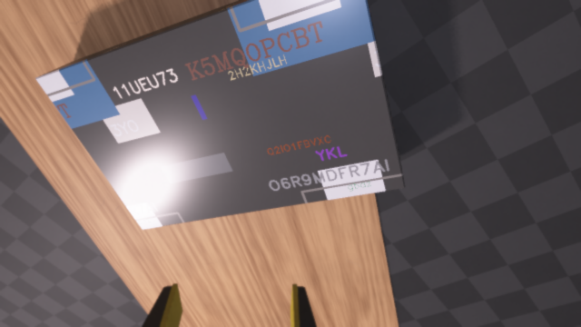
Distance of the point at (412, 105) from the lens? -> around 0.217 m
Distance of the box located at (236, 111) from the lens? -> around 0.198 m
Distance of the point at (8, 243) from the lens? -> around 0.368 m
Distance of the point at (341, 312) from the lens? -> around 0.338 m
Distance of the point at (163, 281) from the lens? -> around 0.357 m
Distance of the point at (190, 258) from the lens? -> around 0.330 m
